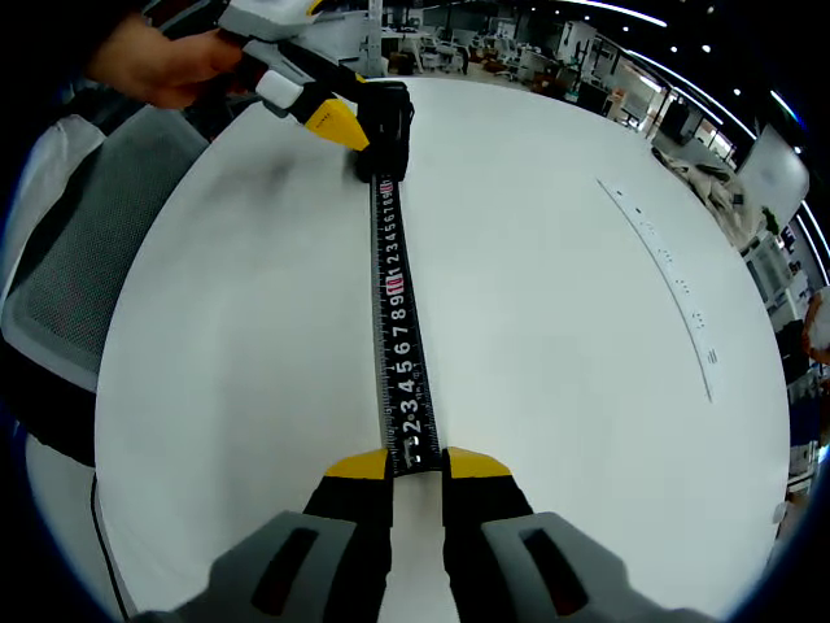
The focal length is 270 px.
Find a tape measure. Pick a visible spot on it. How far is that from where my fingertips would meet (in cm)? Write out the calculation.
Where the fingertips would meet: at (428, 446), depth ≈ 12.5 cm
Tape measure: at (407, 415), depth ≈ 12.4 cm
Ahead = object depth − fingertip depth = 12.4 − 12.5 = -0.1 cm
Right of the fingertips ≈ -1.0 cm
Down from the fingertips ≈ -1.7 cm
Distance = √(ahead² + right² + down²) = √((-0.1)² + (-1.0)² + (-1.7)²) = 2.0 cm
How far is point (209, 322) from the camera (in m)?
0.149
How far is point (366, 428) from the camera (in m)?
0.130
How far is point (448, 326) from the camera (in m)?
0.159
